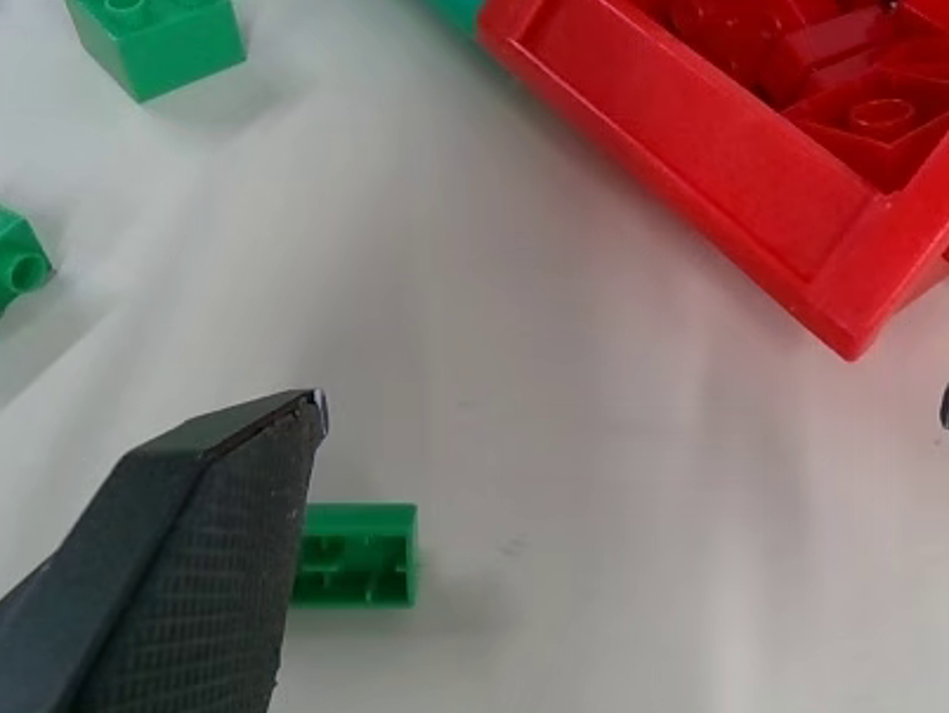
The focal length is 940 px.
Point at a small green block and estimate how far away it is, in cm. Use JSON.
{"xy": [355, 553], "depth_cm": 16.2}
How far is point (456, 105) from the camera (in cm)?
26.4
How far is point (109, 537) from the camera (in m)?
0.066
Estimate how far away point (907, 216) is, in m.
0.176
